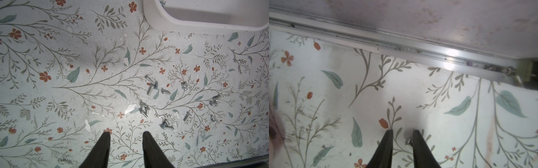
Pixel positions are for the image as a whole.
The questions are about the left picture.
How distant is the storage box at (189, 22) from the gripper fingertips? 16.4 cm
